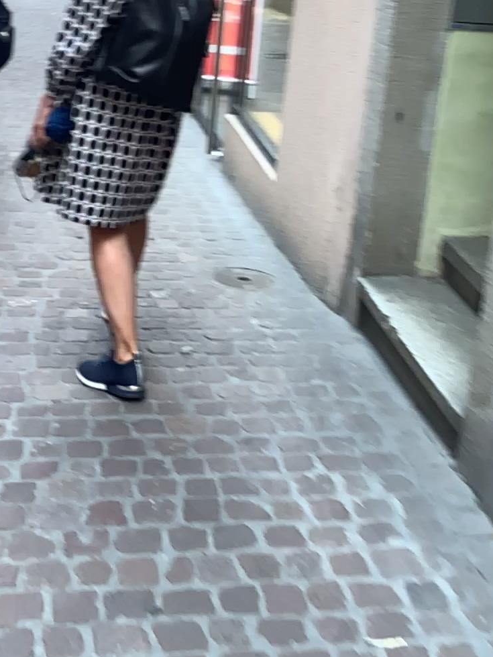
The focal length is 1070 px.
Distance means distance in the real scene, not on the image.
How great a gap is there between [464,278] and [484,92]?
1.99 ft

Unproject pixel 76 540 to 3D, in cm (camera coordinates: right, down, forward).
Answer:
(-37, 46, 243)

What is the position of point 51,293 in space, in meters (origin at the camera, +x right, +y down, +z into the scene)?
(-0.71, -0.13, 3.91)

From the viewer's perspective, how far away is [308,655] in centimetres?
214

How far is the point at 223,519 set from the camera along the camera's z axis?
2.56m

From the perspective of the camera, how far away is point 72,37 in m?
2.79

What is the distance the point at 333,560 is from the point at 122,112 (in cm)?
128

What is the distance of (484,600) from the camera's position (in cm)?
234

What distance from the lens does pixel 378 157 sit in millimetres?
3485

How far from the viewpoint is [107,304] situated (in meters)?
3.07

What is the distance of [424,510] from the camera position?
2.67 meters

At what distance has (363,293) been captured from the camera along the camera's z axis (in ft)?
11.8

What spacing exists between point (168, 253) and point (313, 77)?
95 centimetres

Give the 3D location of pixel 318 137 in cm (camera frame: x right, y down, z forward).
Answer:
(28, -73, 407)

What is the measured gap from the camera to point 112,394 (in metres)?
3.11
